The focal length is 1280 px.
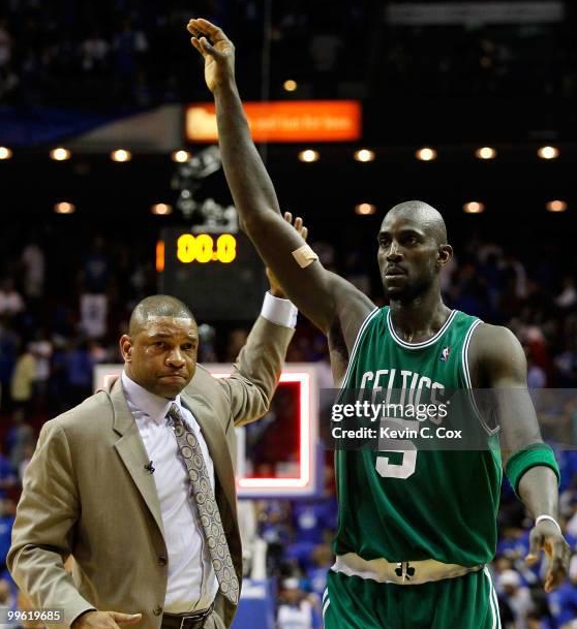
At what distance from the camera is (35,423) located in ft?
55.9

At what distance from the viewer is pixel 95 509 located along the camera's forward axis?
4251mm

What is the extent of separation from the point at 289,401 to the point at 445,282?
33.8 ft

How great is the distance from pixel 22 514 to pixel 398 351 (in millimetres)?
1340

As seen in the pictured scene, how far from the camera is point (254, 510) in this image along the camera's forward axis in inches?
459

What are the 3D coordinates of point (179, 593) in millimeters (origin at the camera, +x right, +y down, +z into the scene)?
(-367, 940, 4317)

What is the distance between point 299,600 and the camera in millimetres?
11274

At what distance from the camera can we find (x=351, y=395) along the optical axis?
400 cm

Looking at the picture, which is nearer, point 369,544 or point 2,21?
point 369,544

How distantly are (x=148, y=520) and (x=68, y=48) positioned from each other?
1568 cm

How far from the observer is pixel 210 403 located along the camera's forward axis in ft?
15.6

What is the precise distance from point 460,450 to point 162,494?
1.10 meters

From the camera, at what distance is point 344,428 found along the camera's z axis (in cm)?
401

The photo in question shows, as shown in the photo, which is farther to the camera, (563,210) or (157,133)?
(563,210)

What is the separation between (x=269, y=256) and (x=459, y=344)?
28.6 inches

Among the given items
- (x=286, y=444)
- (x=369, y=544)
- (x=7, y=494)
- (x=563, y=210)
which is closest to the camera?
(x=369, y=544)

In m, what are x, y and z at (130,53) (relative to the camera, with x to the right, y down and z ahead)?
(-2.30, -3.81, 18.66)

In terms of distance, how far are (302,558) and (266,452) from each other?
4.38 metres

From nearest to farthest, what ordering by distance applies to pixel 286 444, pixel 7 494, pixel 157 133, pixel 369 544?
pixel 369 544 → pixel 286 444 → pixel 7 494 → pixel 157 133

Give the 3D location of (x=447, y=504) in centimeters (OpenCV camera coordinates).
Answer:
(47, 57, 381)

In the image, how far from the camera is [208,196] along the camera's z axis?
11351 millimetres

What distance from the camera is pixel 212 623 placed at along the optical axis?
4.42 m
